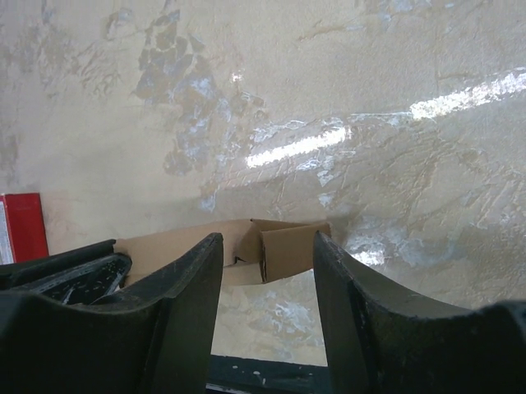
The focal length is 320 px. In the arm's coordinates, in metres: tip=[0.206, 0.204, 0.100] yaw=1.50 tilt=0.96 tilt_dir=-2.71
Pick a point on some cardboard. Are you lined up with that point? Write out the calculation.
Cardboard: at (265, 250)
Spot straight below the gripper: (301, 231)
Error right in the picture ≈ -0.006 m
Error up in the picture ≈ -0.007 m
Picture right, in the arm's axes = (cos(yaw), sin(yaw)) = (cos(1.50), sin(1.50)) = (0.071, 0.997)
Picture up, in the arm's axes = (-sin(yaw), cos(yaw)) = (-0.997, 0.071)
Move = error right × picture right + error up × picture up = -0.006 × (0.071, 0.997) + (-0.007) × (-0.997, 0.071) = (0.007, -0.006) m
Target = tip + move = (0.206, 0.204) + (0.007, -0.006) = (0.213, 0.198) m
Distance to move = √(0.007² + (-0.006)²) = 0.009 m
Lined up (within 0.02 m)? 0.009 < 0.02, so yes
